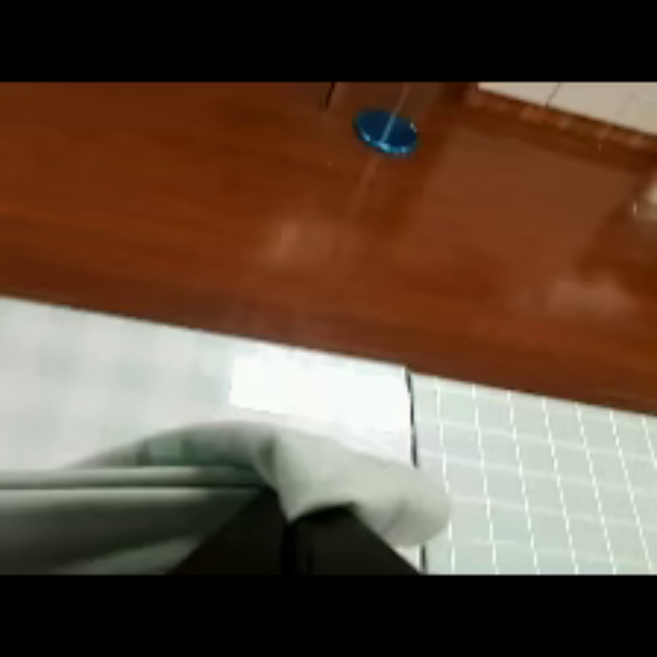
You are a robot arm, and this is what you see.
What depth would a depth sensor at the camera report for the surface at x=206, y=171?
A) 330.0 cm B) 178.6 cm C) 96.7 cm D) 52.3 cm
C
What depth would a depth sensor at the camera report for the surface at x=368, y=558?
A) 9.6 cm B) 13.8 cm
B
What depth would a depth sensor at the camera report for the surface at x=373, y=321?
A) 41.3 cm B) 88.2 cm C) 402.5 cm D) 188.4 cm
B
